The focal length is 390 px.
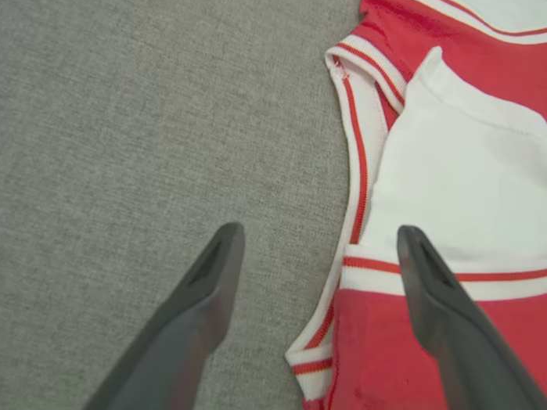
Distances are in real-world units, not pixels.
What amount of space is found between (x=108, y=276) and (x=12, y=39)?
10.0 cm

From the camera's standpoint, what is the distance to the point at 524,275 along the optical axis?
16.2 centimetres

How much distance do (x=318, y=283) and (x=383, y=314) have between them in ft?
0.089

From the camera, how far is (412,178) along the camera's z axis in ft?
0.552

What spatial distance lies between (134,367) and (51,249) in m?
0.084

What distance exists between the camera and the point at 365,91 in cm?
18.3

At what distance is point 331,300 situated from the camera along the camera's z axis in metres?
0.144

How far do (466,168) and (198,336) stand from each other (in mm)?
157

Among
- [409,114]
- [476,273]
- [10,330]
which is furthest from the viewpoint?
[409,114]

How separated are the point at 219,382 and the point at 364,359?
0.170 ft

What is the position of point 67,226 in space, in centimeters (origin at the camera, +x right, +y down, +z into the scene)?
(-6.9, 0.7, 13.4)

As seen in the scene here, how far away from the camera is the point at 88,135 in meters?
0.145

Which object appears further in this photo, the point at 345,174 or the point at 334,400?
the point at 345,174

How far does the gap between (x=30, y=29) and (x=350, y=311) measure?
163mm

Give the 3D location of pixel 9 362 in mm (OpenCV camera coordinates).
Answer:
(-81, 48, 120)

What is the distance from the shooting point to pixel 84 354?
0.408ft

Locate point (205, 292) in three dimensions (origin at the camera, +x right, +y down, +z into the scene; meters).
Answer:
(-0.014, 0.018, 0.079)

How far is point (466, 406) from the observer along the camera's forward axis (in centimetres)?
6.2

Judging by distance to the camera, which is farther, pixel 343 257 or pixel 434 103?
pixel 434 103

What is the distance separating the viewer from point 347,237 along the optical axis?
6.09 inches

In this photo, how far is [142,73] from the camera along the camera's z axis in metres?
0.160

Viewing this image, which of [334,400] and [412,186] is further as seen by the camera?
[412,186]

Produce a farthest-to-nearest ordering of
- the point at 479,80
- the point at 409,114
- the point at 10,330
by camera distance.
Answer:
the point at 479,80 → the point at 409,114 → the point at 10,330
